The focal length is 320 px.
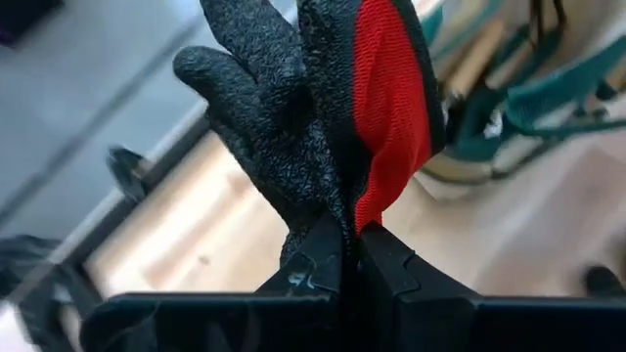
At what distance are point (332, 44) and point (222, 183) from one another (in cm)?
31.3

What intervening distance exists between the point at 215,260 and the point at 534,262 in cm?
30.9

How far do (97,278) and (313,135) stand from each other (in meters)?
0.397

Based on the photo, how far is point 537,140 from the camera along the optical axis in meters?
0.195

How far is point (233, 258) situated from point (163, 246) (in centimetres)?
9.1

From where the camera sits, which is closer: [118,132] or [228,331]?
[228,331]

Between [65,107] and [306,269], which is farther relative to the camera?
[65,107]

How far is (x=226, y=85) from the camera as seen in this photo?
0.121 metres

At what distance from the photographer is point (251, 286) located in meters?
0.326

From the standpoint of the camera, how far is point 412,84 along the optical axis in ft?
0.277

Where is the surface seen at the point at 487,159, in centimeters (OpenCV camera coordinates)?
(10.5, -1.1, 19.2)

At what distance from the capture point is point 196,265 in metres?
0.348

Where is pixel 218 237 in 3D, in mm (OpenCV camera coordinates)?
(-108, 65, 352)

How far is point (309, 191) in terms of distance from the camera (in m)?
0.104

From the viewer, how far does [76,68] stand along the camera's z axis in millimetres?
1808

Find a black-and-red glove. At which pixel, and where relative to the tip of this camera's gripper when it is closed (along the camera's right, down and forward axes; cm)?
[323,108], offset (-0.8, -3.8, -2.4)

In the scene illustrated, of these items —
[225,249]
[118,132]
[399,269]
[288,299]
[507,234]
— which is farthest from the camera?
[118,132]

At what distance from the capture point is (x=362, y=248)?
0.080 metres
